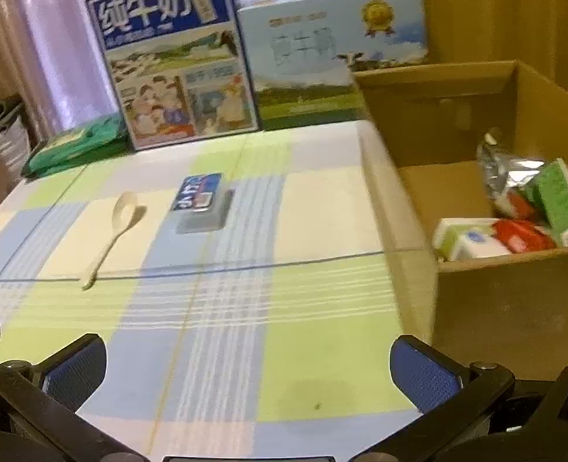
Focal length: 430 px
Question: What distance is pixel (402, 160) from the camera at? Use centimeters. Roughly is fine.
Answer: 52 cm

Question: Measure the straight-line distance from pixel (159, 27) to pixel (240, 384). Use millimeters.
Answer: 522 mm

